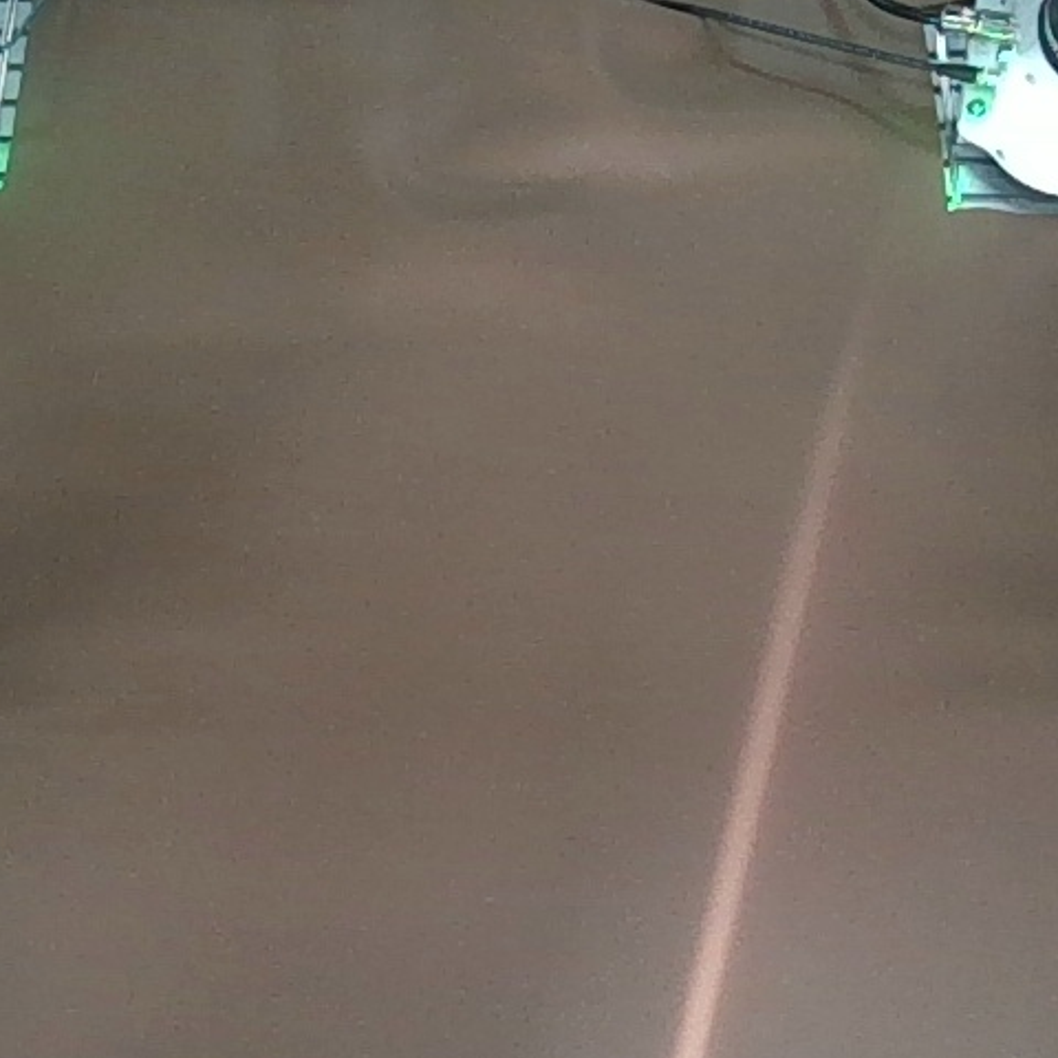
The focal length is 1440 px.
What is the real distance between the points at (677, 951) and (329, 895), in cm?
25.6
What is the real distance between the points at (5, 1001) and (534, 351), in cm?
65.9
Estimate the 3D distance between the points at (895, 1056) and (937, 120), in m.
0.808
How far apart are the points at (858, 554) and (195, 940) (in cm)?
59.1
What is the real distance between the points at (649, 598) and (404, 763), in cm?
23.3
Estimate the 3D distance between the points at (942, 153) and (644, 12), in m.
0.289
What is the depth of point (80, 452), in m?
1.170
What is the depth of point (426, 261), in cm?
121.2
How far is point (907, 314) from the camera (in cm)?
120.8
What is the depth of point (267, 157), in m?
1.255
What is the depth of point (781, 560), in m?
1.139
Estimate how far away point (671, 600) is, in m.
1.125
